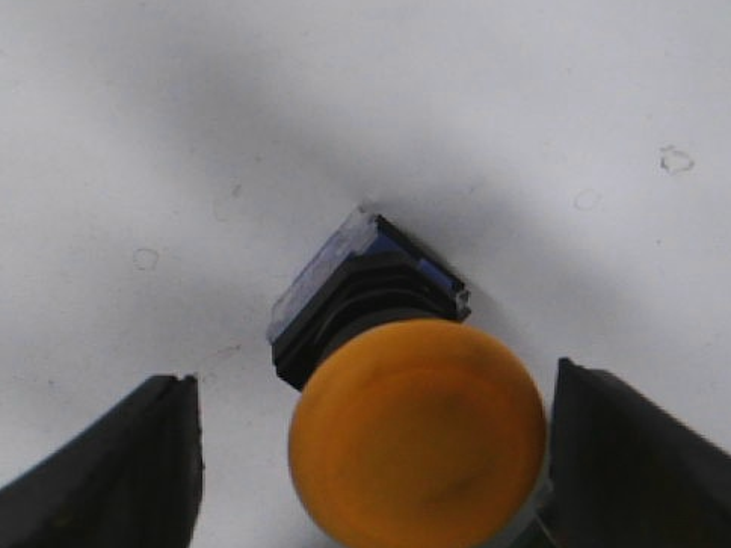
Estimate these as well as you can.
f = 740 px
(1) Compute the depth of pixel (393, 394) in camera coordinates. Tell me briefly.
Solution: 4.2 inches.
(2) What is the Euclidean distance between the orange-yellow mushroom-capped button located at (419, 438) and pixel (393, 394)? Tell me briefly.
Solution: Somewhere around 0.3 inches.
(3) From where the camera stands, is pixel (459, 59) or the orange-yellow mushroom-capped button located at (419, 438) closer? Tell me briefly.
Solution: Closer: the orange-yellow mushroom-capped button located at (419, 438)
